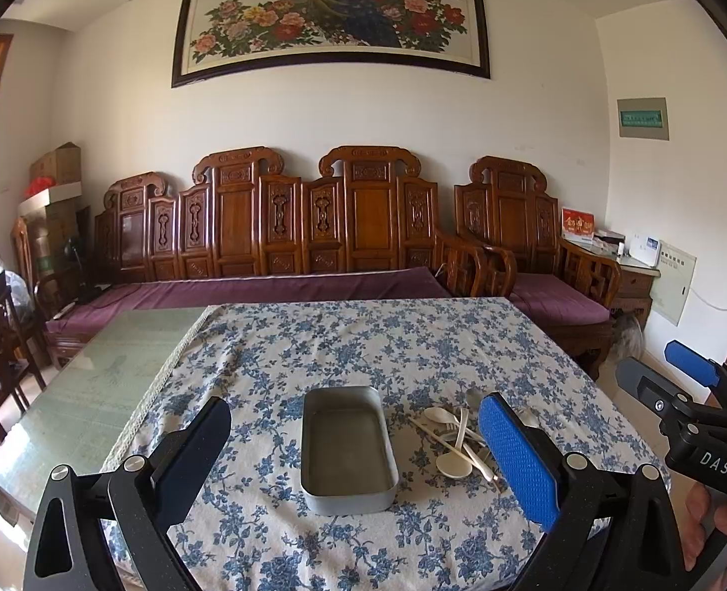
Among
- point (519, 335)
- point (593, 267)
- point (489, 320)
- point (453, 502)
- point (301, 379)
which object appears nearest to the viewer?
point (453, 502)

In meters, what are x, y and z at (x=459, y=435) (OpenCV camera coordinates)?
(0.152, 0.217, 0.430)

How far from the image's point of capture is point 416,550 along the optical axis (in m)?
0.273

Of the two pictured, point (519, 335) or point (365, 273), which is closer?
point (519, 335)

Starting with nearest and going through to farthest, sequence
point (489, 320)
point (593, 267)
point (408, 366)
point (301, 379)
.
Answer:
point (301, 379) → point (408, 366) → point (489, 320) → point (593, 267)

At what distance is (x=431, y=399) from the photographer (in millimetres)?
543

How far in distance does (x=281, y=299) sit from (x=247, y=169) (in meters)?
0.753

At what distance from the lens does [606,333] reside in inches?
44.57

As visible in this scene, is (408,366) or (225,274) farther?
(225,274)

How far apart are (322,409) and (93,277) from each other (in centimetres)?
190.4

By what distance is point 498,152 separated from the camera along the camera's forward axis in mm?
1519

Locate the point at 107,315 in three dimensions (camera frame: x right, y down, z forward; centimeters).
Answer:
(-119.4, 7.3, 106.7)

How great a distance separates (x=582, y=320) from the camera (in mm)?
1088

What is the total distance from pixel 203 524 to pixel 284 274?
52.91 inches

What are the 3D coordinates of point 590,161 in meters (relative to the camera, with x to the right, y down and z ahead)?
(1.545, -0.935, 1.528)

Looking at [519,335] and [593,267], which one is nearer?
[519,335]

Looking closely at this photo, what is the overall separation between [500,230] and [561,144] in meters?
0.790

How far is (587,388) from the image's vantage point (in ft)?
1.740

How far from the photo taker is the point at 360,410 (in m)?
0.508

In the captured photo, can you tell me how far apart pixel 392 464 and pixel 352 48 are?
1789mm

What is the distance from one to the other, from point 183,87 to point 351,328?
5.538 feet

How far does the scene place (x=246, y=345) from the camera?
702 mm

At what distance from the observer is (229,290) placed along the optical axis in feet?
4.359
